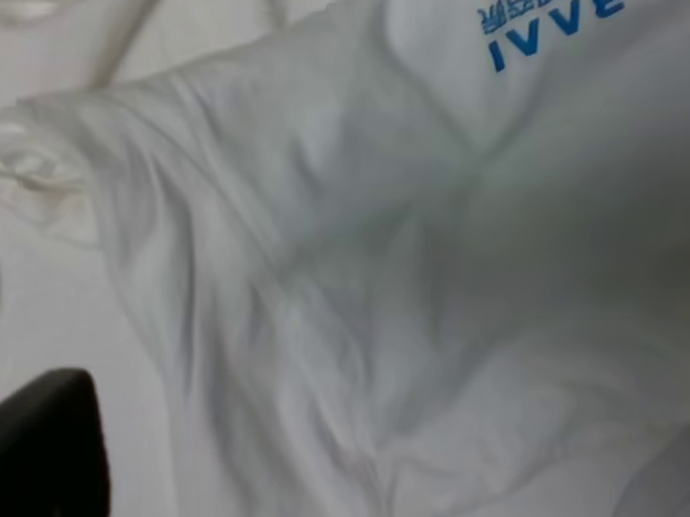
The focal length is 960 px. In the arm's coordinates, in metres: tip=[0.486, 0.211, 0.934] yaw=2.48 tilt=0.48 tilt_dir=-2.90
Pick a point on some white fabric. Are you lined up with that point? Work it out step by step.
White fabric: at (415, 272)
Going straight down, the gripper lands at: (259, 273)
Error right in the image ≈ 0.053 m
Error up in the image ≈ -0.003 m
Image right, in the arm's axes = (cos(yaw), sin(yaw)) = (cos(2.48), sin(2.48)) = (-0.789, 0.614)
Image up, in the arm's axes = (-sin(yaw), cos(yaw)) = (-0.614, -0.789)
Move = error right × image right + error up × image up = 0.053 × (-0.789, 0.614) + (-0.003) × (-0.614, -0.789) = (-0.040, 0.035) m
New position = tip + move = (0.486, 0.211) + (-0.040, 0.035) = (0.446, 0.246) m
Length of the move = √((-0.040)² + 0.035²) = 0.053 m
Lined up (within 0.02 m)? 0.053 ≥ 0.02, so no
